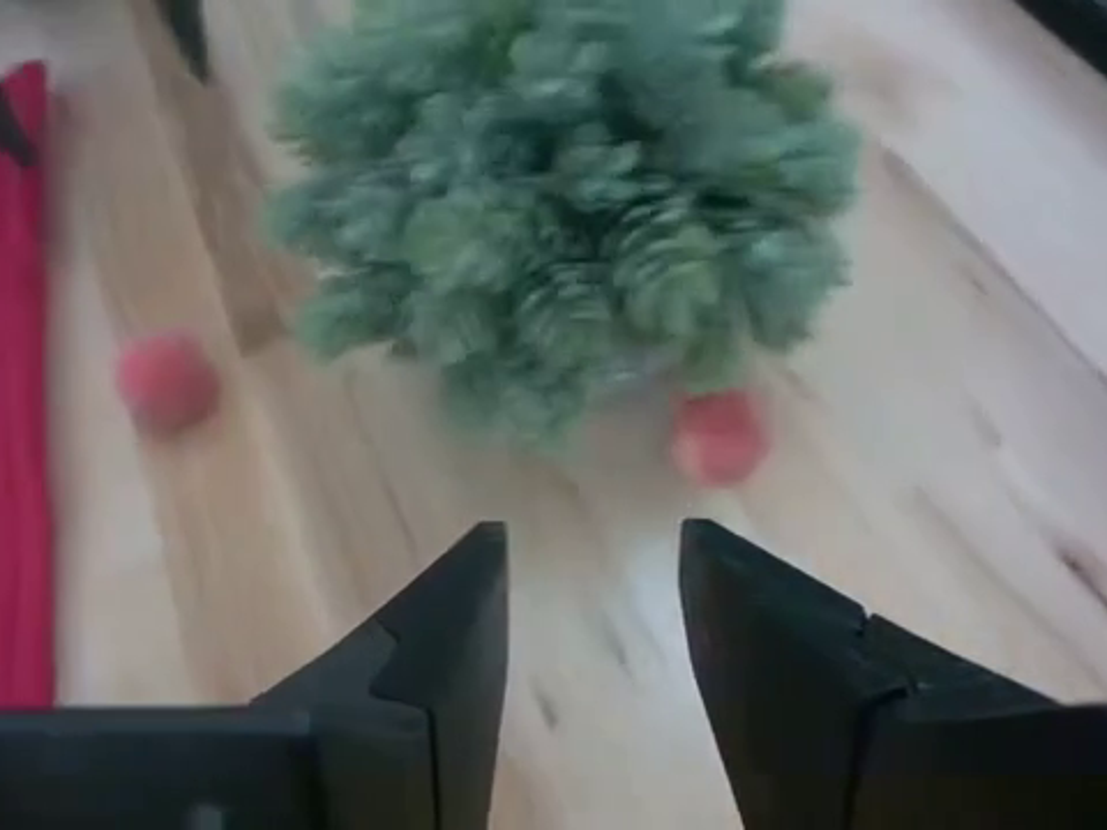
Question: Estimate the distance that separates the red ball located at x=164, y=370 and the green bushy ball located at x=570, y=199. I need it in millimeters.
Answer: 169

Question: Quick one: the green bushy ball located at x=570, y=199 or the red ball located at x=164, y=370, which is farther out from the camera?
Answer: red ball

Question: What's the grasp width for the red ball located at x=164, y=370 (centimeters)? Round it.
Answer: 3

